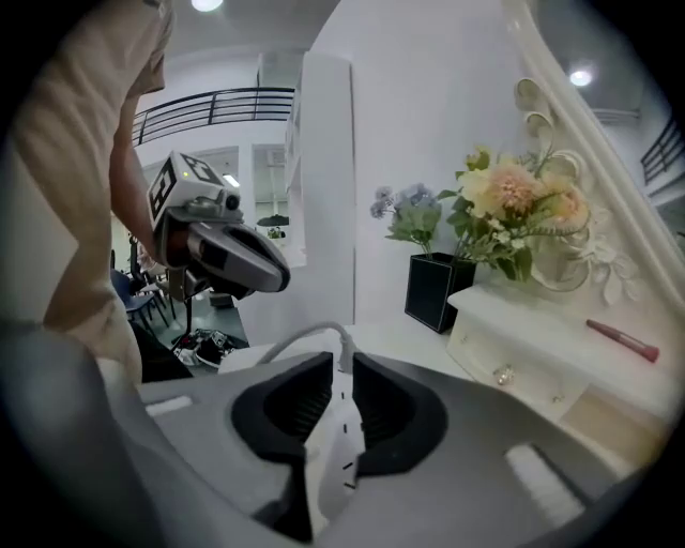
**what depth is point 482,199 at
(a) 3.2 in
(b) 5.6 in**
b

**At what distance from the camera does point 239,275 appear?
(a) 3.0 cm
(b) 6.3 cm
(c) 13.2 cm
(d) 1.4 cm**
c

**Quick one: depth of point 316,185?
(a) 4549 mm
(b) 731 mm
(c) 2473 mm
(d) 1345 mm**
b

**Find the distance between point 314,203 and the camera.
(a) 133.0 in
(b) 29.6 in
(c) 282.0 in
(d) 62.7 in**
b

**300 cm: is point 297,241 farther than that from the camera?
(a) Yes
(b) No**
b

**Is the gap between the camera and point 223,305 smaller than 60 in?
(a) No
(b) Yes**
a

